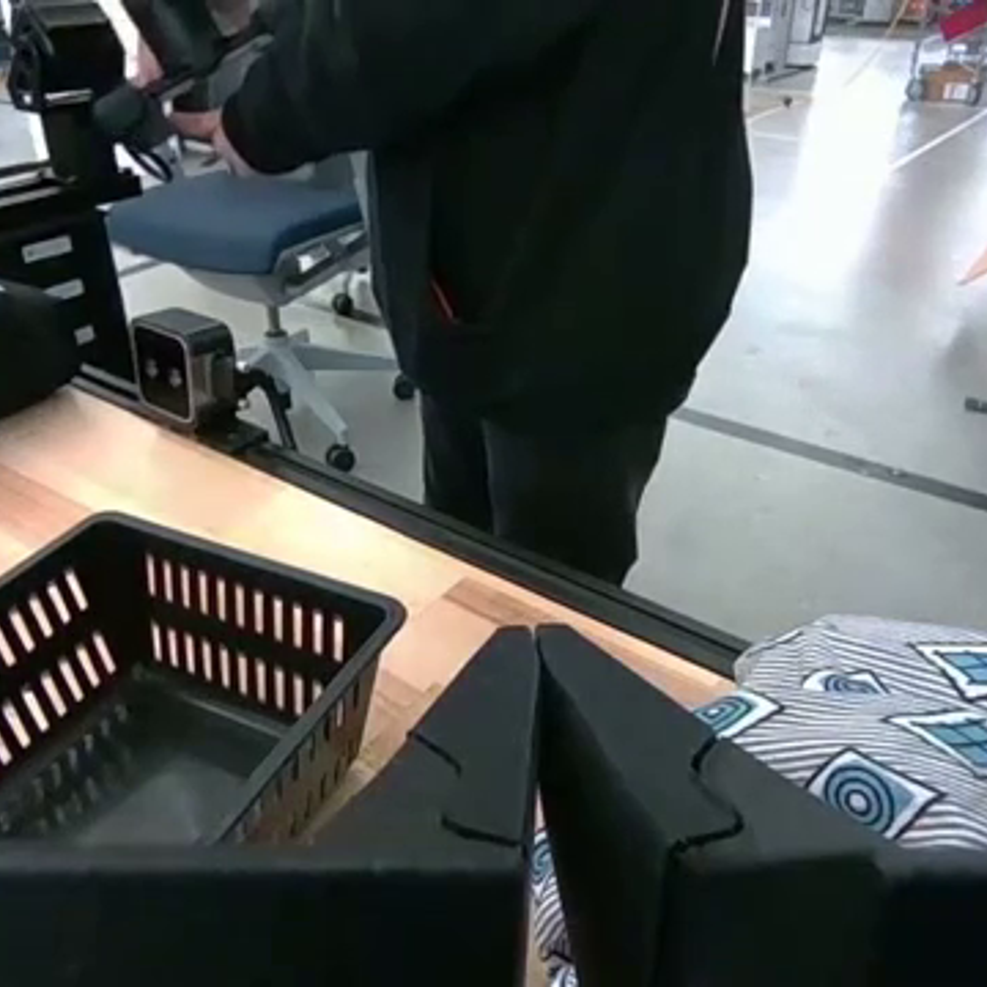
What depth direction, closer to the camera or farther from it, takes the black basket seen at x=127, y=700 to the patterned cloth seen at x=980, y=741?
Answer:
Closer.
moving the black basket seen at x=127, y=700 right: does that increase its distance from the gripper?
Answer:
Nope.
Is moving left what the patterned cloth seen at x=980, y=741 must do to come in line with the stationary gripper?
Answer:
Yep.
